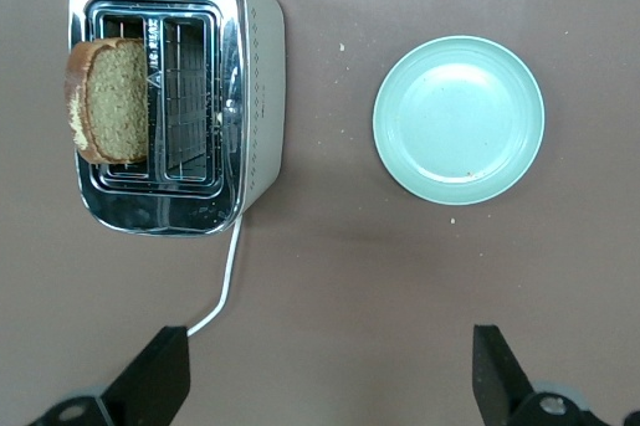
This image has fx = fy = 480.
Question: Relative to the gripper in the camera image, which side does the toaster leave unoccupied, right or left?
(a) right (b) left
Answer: (a) right

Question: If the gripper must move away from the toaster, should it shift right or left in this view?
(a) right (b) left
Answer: (a) right

